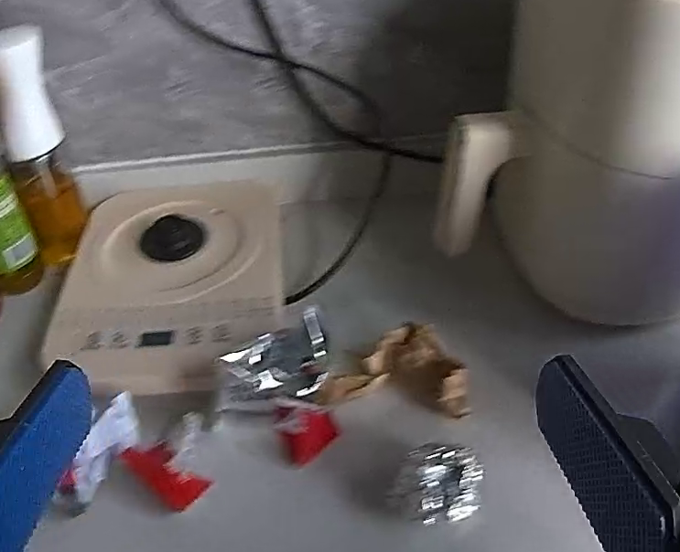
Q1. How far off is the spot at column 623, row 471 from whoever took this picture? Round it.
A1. 8 centimetres

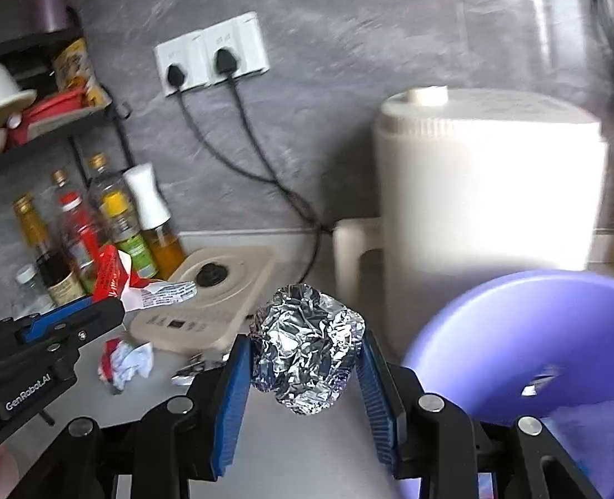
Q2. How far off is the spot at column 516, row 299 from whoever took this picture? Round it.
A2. 19 centimetres

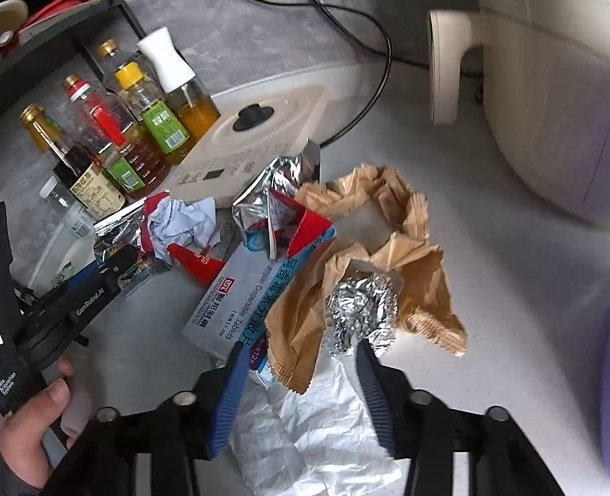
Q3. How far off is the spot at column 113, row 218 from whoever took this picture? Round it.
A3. 23 centimetres

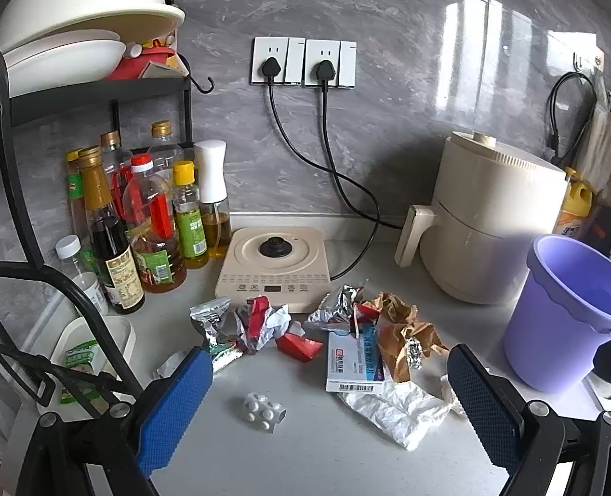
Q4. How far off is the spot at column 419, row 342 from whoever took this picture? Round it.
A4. 35 centimetres

